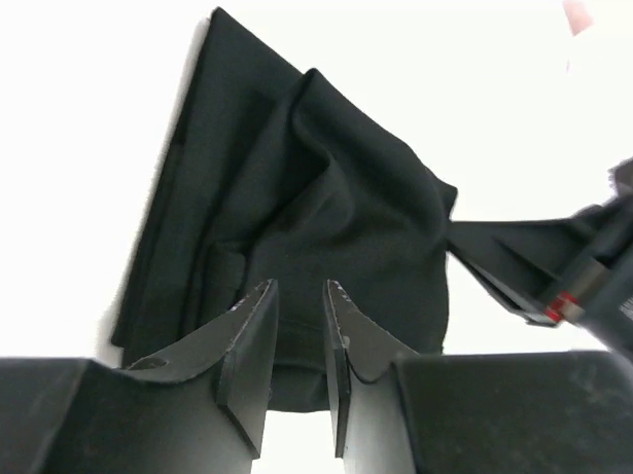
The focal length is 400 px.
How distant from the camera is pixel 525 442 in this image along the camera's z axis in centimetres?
2.9

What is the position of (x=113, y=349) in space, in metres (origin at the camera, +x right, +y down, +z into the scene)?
(-0.078, 0.043, 0.151)

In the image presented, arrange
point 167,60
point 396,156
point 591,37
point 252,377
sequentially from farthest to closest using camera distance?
point 591,37
point 396,156
point 167,60
point 252,377

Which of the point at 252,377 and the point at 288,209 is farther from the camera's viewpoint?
the point at 288,209

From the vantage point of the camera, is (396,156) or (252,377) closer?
(252,377)

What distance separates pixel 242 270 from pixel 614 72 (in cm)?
69.0

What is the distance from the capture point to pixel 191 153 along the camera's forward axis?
0.169 metres

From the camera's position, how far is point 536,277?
25.8 centimetres

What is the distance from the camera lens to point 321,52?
0.748 ft

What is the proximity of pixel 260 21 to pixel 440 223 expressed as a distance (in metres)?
0.165

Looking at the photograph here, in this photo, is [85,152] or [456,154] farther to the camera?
[456,154]

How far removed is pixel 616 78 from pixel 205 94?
0.687 meters

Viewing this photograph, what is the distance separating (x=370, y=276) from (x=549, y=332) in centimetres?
48.0

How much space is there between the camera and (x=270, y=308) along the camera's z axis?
0.450 ft

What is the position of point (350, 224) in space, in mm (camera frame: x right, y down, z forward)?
(20, -7, 235)

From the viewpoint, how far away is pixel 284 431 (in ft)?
0.710

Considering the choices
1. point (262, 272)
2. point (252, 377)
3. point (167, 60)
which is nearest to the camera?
point (252, 377)

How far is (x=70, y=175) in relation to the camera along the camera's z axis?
0.139m

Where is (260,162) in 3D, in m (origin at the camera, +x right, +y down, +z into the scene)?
(-0.026, -0.035, 0.191)

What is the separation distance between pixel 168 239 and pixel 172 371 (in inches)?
4.19

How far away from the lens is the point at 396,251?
0.853 ft

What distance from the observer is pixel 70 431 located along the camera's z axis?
3.3cm

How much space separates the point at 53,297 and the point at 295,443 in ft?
0.498
